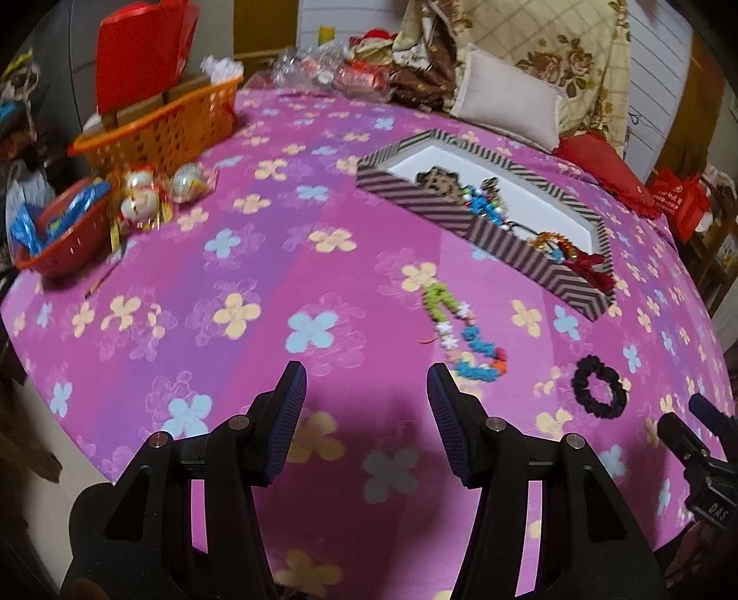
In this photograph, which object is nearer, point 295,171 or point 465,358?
point 465,358

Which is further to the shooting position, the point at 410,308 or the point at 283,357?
the point at 410,308

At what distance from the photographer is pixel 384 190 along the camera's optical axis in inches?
12.11

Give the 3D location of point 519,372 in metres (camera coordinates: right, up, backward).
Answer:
(0.123, -0.056, -0.197)

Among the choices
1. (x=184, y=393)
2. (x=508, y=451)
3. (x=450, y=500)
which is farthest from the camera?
(x=184, y=393)

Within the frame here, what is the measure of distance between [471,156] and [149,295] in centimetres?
49.3

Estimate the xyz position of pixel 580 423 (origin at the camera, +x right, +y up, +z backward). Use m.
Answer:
(0.179, -0.101, -0.170)

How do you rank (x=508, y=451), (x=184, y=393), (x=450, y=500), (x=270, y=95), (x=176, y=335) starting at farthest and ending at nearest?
(x=270, y=95) → (x=176, y=335) → (x=184, y=393) → (x=450, y=500) → (x=508, y=451)

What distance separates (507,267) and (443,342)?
5.08 inches

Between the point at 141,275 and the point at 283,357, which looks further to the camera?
the point at 141,275

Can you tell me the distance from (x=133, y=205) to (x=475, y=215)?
374 millimetres

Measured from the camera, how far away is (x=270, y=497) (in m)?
0.132

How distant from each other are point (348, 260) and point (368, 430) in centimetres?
14.7

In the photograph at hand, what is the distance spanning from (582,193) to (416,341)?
1.965 ft

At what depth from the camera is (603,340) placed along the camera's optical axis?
224 mm

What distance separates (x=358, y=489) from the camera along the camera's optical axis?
141mm

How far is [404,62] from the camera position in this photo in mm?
692

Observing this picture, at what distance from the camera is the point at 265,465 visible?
65mm

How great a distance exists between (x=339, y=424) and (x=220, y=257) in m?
0.184

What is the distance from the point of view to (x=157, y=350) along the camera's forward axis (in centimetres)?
17.7

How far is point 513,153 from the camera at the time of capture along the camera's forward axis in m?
0.502

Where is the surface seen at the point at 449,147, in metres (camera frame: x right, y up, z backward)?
(0.147, 0.266, -0.425)

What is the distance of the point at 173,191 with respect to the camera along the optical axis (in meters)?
0.262
